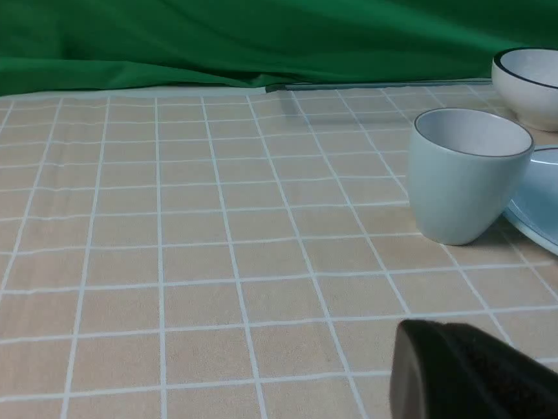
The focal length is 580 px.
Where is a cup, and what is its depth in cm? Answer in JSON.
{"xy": [465, 166], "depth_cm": 34.6}
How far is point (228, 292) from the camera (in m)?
0.35
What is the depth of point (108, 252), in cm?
38.0
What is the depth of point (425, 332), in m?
0.11
